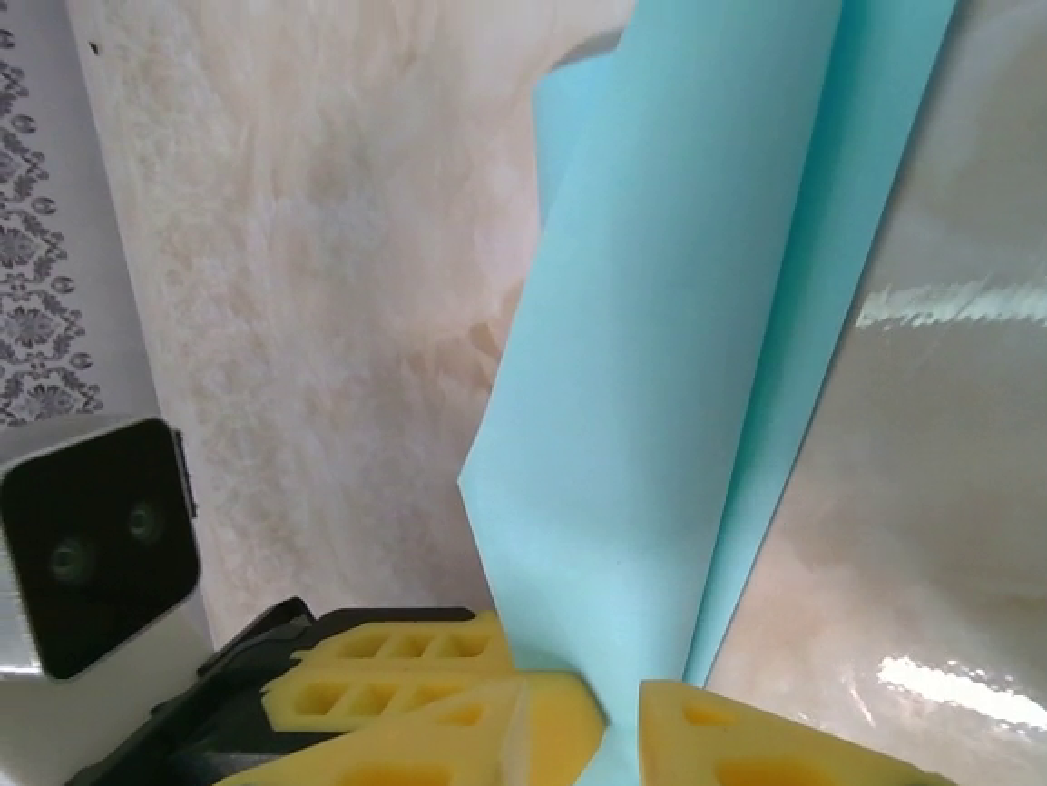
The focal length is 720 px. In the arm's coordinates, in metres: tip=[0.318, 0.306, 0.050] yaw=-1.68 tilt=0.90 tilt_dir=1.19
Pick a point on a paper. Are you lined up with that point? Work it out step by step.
Paper: at (692, 240)
Where the gripper would land if lowered straight down: (770, 619)
Error right in the picture ≈ -0.006 m
Error up in the picture ≈ 0.061 m
Picture right, in the arm's axes = (cos(yaw), sin(yaw)) = (cos(-1.68), sin(-1.68)) = (-0.109, -0.994)
Picture up, in the arm's axes = (-sin(yaw), cos(yaw)) = (0.994, -0.109)
Move = error right · picture right + error up · picture up = -0.006 · (-0.109, -0.994) + 0.061 · (0.994, -0.109) = (0.061, -0.001) m
Goal = tip + move = (0.318, 0.306) + (0.061, -0.001) = (0.379, 0.305) m
Distance to move = √(0.061² + (-0.001)²) = 0.061 m
Lined up (within 0.02 m)? 0.061 ≥ 0.02, so no
